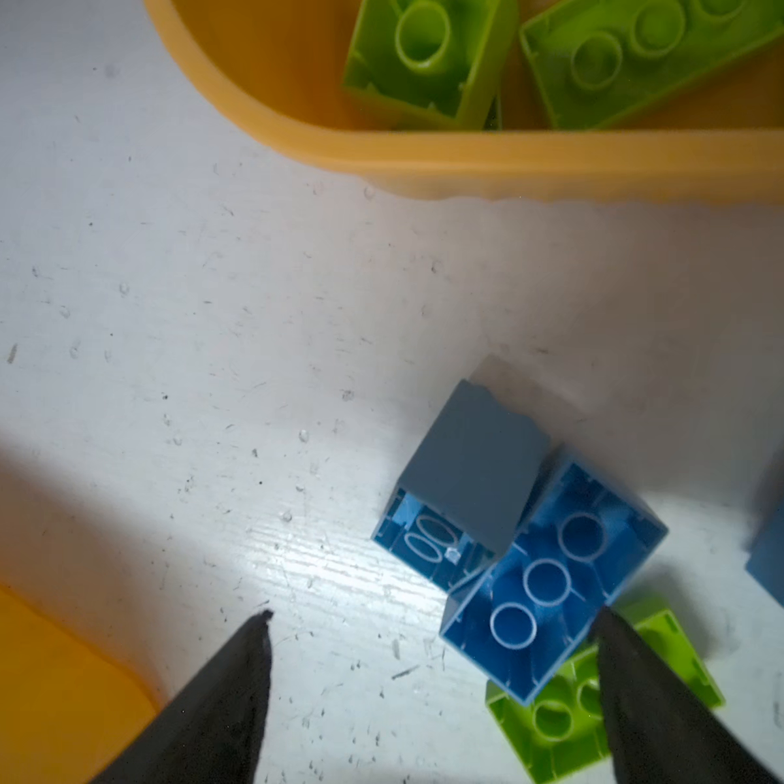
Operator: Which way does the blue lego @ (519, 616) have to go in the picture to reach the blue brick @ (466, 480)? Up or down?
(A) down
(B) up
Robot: (B)
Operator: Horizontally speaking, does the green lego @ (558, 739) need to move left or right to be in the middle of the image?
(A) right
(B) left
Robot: (B)
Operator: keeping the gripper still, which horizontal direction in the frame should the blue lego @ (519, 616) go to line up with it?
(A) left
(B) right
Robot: (A)
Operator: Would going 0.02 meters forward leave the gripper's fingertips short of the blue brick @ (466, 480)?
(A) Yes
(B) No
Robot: (A)
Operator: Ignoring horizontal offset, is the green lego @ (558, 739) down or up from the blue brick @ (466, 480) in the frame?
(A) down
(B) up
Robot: (A)
